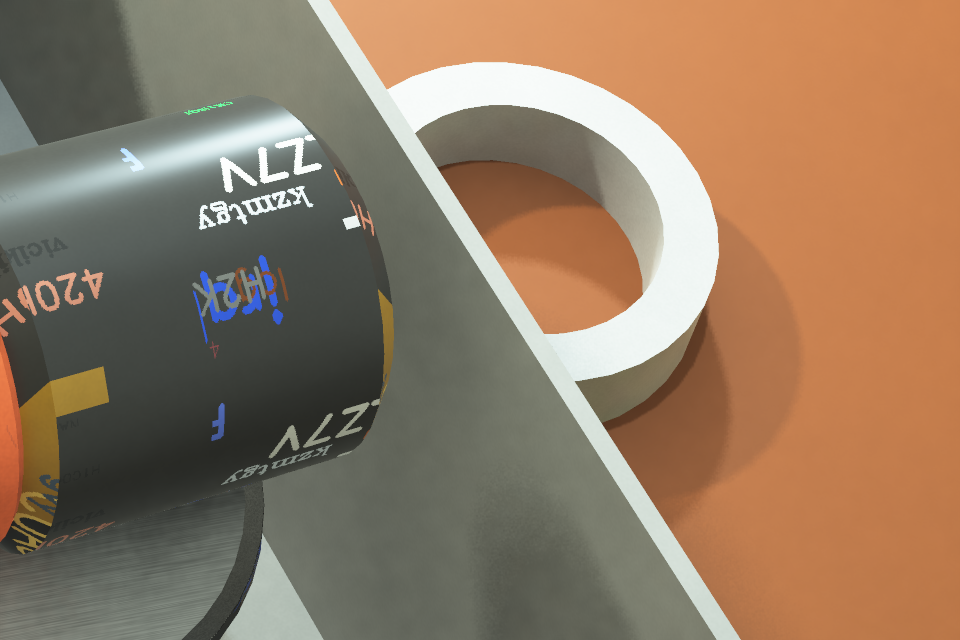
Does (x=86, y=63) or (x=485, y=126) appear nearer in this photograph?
(x=86, y=63)

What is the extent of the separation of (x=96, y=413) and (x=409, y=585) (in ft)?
0.49

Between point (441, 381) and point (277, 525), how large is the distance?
0.12 metres

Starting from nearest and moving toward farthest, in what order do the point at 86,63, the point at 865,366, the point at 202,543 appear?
the point at 202,543
the point at 86,63
the point at 865,366

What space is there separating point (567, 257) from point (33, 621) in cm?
24.6

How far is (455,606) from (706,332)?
0.18 m

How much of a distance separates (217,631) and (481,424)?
73 millimetres

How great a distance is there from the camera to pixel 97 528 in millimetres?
685

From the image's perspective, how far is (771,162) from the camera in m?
0.97

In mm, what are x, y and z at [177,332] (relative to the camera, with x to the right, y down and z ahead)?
(-58, 2, 666)

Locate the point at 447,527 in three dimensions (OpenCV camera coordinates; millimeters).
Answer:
(-7, 46, 762)

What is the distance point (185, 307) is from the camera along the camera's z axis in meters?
0.67

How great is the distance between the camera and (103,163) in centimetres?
67.9

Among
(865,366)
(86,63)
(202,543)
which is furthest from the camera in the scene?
(865,366)

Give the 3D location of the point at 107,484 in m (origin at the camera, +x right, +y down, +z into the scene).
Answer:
(-0.072, 0.032, 0.669)

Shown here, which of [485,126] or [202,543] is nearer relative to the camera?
[202,543]

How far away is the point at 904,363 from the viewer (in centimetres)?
93.7

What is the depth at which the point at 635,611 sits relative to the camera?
69.4 centimetres

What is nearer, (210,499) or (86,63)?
(210,499)

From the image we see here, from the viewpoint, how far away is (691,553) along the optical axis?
88.6 cm

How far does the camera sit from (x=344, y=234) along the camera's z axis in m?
0.69

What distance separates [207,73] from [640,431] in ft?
0.56

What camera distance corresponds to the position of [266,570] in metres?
0.85
